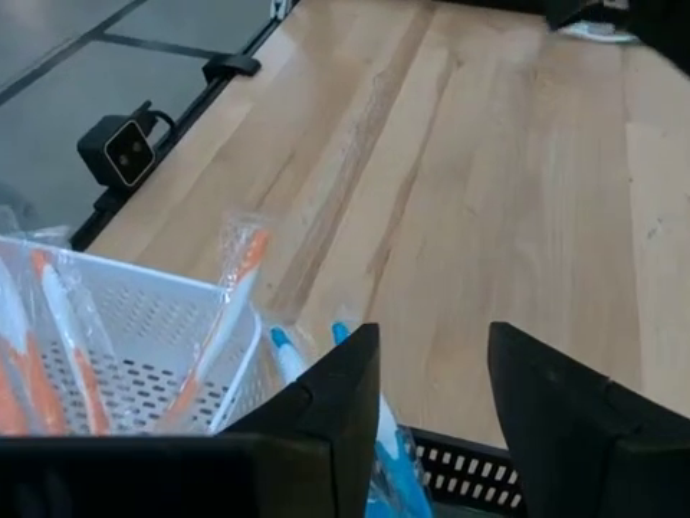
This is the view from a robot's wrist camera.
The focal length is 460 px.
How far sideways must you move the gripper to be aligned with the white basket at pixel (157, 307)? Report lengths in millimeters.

141 mm left

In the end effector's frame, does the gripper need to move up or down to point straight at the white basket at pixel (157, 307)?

down

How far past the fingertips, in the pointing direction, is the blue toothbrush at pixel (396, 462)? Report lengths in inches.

about 2.9 in

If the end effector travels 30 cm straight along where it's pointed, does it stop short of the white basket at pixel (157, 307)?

no

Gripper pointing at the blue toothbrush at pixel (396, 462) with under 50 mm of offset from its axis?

no

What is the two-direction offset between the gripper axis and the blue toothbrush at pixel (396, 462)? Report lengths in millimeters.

7 mm left, then 110 mm down

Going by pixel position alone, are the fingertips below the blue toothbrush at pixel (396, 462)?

no

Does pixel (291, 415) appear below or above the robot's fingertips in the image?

below

